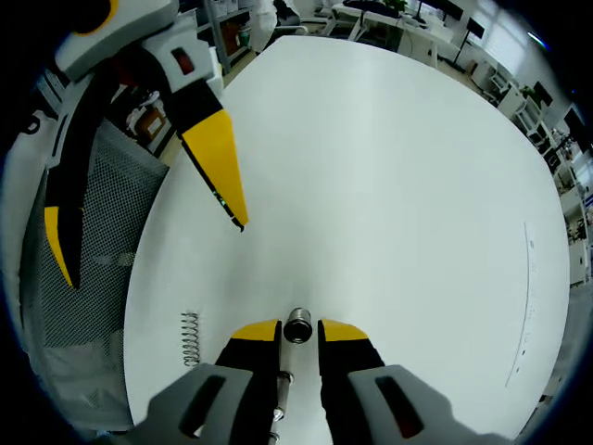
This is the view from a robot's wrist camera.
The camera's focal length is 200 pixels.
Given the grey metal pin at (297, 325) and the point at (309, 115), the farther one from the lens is the point at (309, 115).
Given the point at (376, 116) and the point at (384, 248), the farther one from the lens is the point at (376, 116).
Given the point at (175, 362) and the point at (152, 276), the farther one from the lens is the point at (152, 276).
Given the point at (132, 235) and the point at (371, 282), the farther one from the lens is the point at (132, 235).
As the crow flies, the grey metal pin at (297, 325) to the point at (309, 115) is 0.232 m.
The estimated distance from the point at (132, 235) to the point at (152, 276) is 0.081 m.
